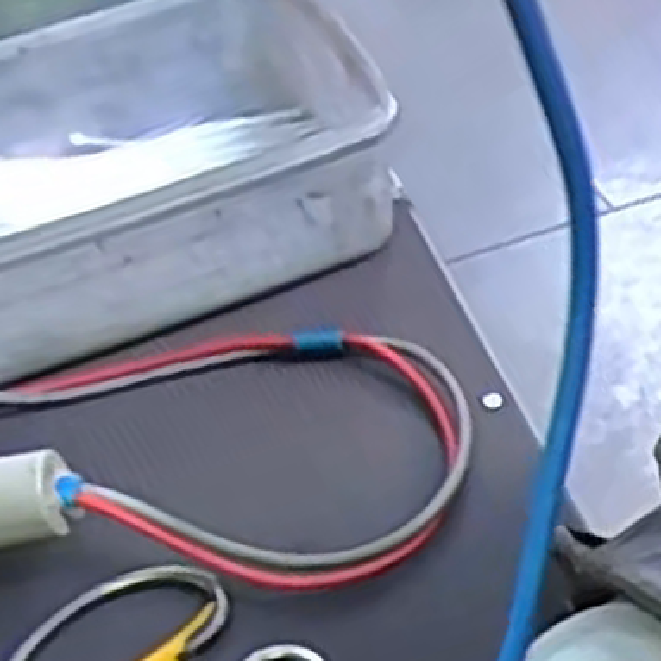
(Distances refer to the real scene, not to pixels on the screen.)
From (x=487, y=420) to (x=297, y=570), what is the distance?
9.7 cm

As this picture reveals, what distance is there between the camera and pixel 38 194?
642 millimetres

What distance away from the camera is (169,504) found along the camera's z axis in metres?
0.516

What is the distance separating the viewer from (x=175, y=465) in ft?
1.731

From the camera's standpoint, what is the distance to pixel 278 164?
52.5 centimetres

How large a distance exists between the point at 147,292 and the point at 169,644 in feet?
0.523

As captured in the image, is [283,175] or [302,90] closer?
[283,175]

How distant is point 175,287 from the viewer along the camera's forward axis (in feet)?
1.782

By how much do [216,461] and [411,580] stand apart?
111 millimetres

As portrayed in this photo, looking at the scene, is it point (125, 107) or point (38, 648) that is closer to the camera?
point (38, 648)

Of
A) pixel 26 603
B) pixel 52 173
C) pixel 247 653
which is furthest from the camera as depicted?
pixel 52 173

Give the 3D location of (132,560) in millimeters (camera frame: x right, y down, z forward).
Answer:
(-67, 78, 462)

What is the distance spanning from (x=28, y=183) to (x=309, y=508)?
224 mm

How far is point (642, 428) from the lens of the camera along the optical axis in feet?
4.718

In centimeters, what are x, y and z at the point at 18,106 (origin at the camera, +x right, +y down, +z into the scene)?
(-14.0, -10.0, 63.6)

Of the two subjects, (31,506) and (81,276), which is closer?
(31,506)

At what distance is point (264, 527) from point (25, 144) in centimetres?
24.1

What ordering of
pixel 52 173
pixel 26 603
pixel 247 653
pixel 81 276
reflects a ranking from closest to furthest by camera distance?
pixel 247 653, pixel 26 603, pixel 81 276, pixel 52 173

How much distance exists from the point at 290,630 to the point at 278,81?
302 mm

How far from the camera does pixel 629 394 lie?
1484mm

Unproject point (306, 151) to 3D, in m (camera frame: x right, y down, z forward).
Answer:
(-0.009, -0.068, 0.525)

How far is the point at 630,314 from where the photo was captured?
1589 millimetres

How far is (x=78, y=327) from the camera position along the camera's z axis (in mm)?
541
